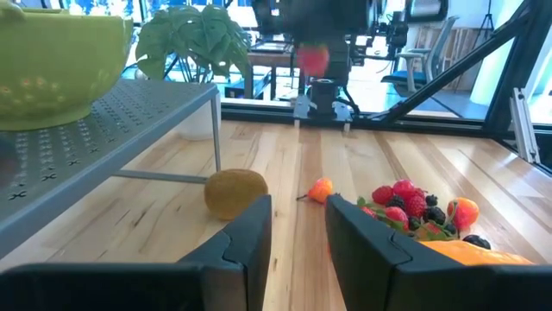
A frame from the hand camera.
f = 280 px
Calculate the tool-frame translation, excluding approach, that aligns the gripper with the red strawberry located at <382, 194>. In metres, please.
The sideways and vertical offset from the gripper's axis to the red strawberry located at <382, 194> is 0.121 metres to the right and 0.108 metres down.
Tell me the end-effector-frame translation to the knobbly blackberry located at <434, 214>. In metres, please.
The hand-frame displacement from the fingertips to the knobbly blackberry located at <434, 214> is 0.169 metres to the right, 0.115 metres down and 0.182 metres forward.
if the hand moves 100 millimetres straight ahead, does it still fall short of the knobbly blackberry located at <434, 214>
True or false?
true
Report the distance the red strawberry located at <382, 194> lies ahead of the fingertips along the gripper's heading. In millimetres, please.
Estimated 218 millimetres.
